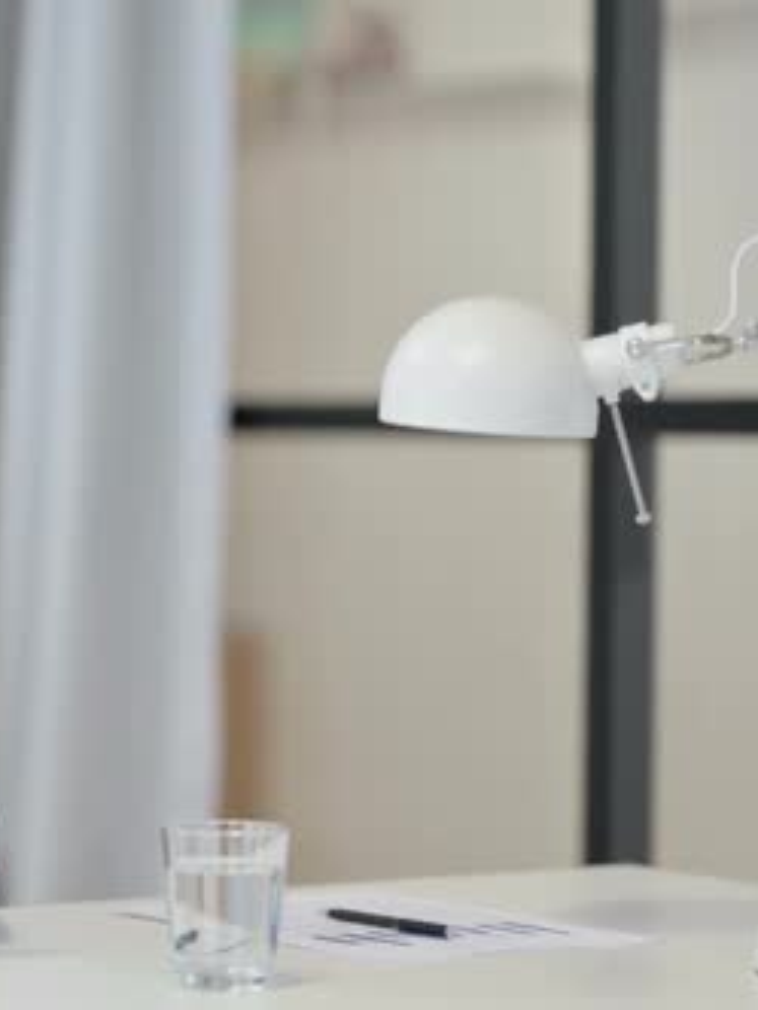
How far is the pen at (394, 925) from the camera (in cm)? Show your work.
Edge pixels: (324, 913), (448, 932)
Real span across the line of sight ≈ 9.5 cm
Apparent span = sqrt((448 - 324)^2 + (932 - 913)^2) = 125 px
Focal length ≈ 5530 px
Depth = focal length * real span / apparent span = 5530 * 9.5 / 125 = 420.3 cm
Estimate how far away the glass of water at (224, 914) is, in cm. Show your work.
Edge pixels: (224, 818), (224, 989)
Real span across the line of sight ≈ 11.3 cm
Apparent span = 989 - 818 = 171 px
Depth = focal length * real span / apparent span = 5530 * 11.3 / 171 = 365.4 cm
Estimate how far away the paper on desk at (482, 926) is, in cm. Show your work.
Edge pixels: (281, 933), (638, 935)
Real span across the line of sight ≈ 27.2 cm
Apparent span = sqrt((638 - 281)^2 + (935 - 933)^2) = 357 px
Depth = focal length * real span / apparent span = 5530 * 27.2 / 357 = 421.3 cm
